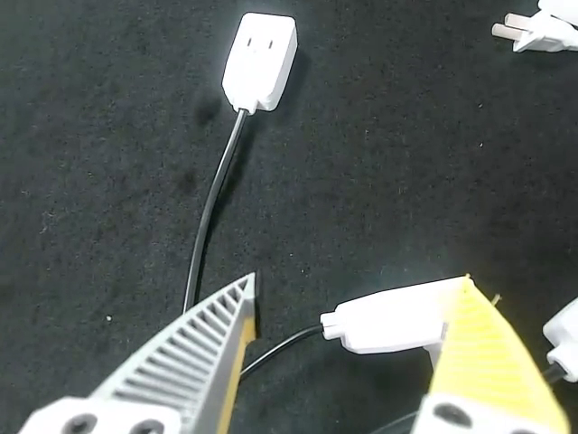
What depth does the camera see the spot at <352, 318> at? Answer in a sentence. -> The spot at <352, 318> is at a depth of 6.0 inches.
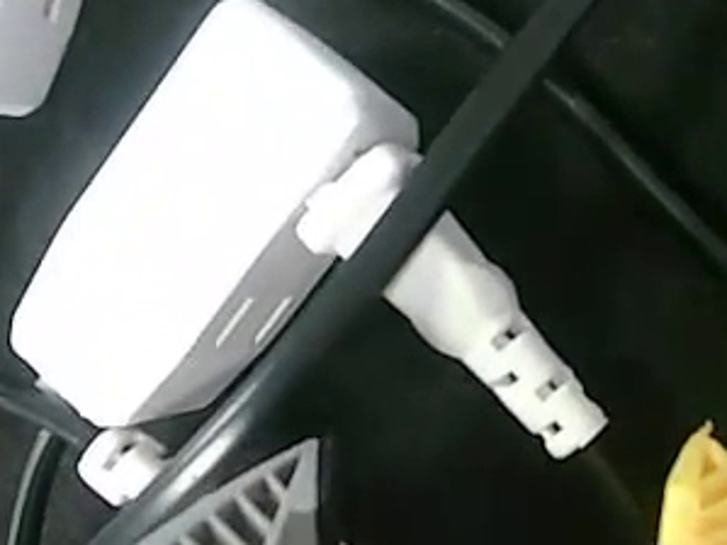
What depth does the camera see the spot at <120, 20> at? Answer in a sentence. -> The spot at <120, 20> is at a depth of 6.1 inches.
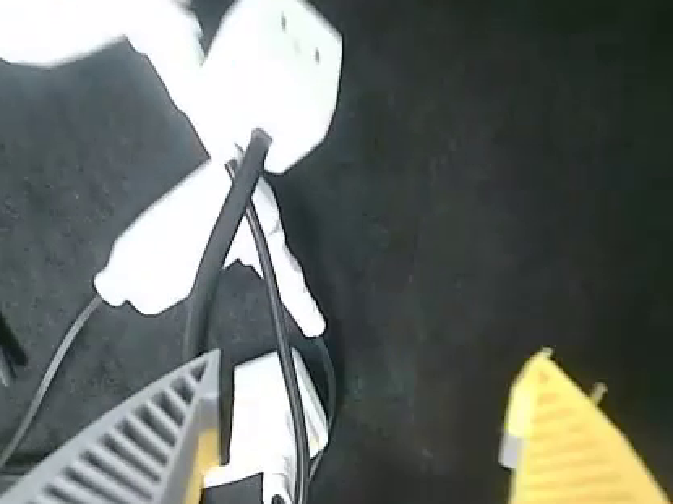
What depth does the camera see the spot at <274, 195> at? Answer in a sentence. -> The spot at <274, 195> is at a depth of 9.1 inches.
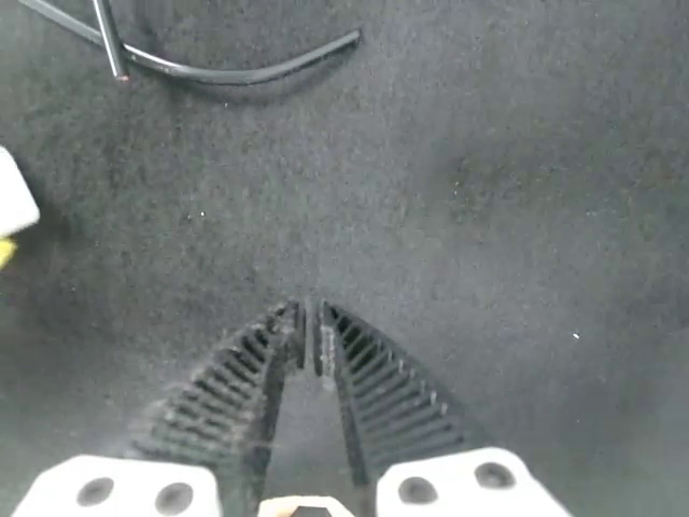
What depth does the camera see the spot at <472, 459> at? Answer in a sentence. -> The spot at <472, 459> is at a depth of 3.1 inches.
